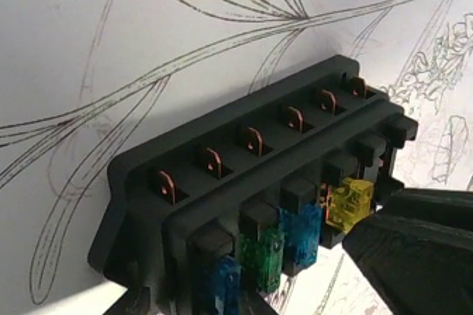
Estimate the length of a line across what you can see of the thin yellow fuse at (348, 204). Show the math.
True span ≈ 1.2 cm
Edges: (328, 202), (370, 207)
Span in the image = √((370 - 328)² + (207 - 202)²) = 42 px
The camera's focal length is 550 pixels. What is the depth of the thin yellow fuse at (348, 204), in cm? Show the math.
Distance = focal length × true span / span in the image = 550 × 1.2 / 42 = 15.7 cm
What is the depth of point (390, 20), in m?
0.194
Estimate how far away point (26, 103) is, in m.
0.114
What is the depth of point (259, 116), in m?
0.156
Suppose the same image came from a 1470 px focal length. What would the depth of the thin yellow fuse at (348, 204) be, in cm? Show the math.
Distance = focal length × true span / span in the image = 1470 × 1.2 / 42 = 42.0 cm
